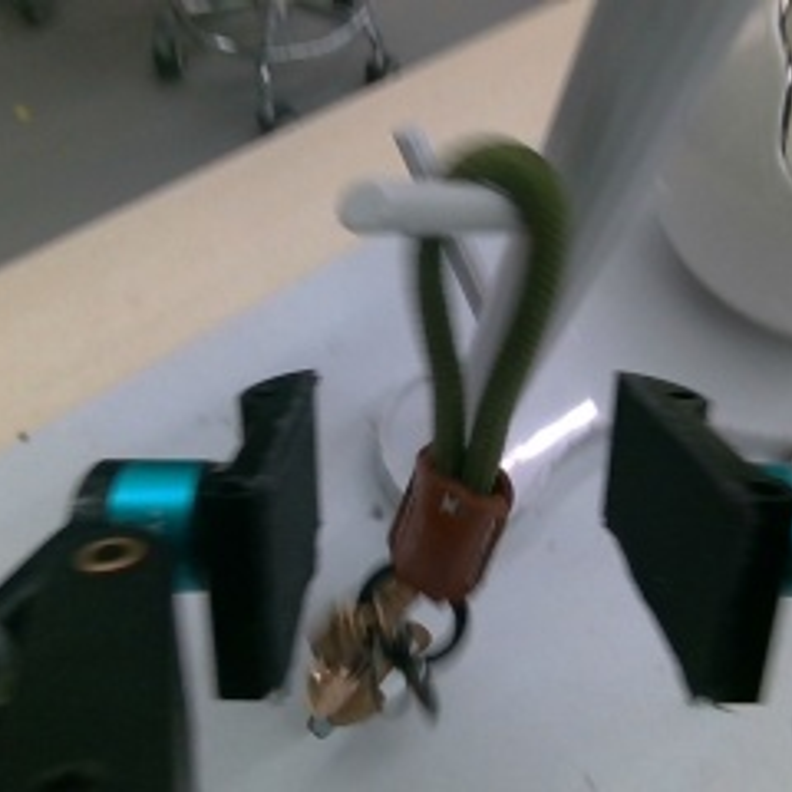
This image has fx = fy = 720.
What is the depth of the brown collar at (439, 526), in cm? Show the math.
Physical size ≈ 1.9 cm
Edges: (400, 512), (496, 547)
Size in pixels = √((496 − 400)² + (547 − 512)²) = 102 px
Depth = focal length × physical size ÷ size in pixels = 720 × 1.9 ÷ 102 = 13.4 cm
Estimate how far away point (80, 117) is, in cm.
112.5
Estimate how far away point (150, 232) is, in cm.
30.2
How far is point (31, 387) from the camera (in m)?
0.267
